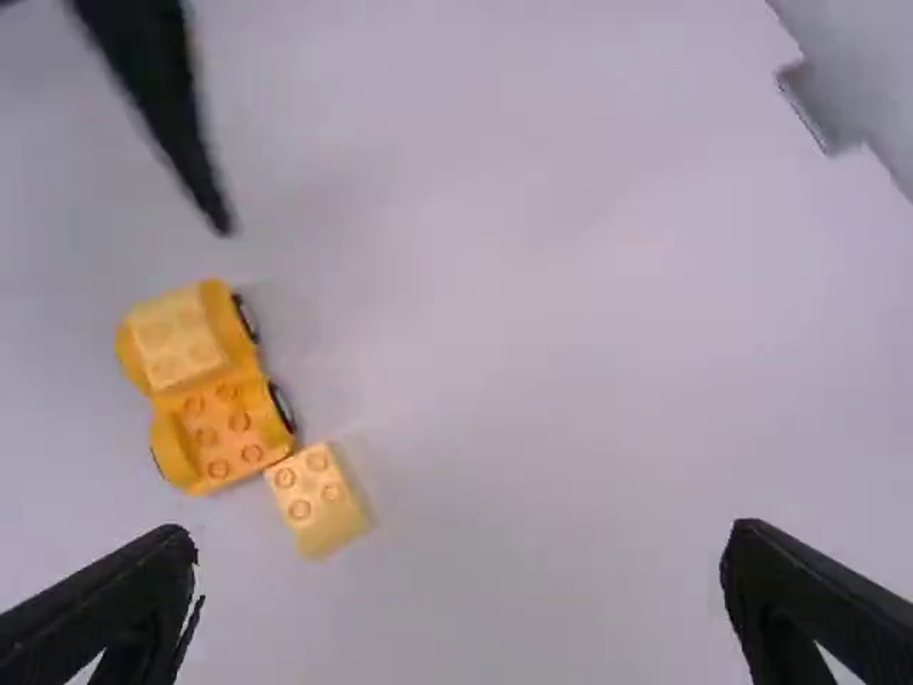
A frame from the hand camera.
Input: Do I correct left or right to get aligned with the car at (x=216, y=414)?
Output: Left
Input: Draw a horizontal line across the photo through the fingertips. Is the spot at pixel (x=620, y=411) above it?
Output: Yes
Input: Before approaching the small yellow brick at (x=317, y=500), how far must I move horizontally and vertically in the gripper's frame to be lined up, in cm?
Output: 6.6 cm to the left, 10.1 cm down
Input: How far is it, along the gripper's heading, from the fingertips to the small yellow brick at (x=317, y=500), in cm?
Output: About 13.0 cm
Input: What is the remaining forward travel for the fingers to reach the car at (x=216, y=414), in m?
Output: About 0.149 m
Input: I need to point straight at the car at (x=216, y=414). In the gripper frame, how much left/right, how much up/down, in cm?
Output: 11.4 cm to the left, 6.7 cm down
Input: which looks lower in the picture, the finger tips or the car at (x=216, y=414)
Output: The finger tips
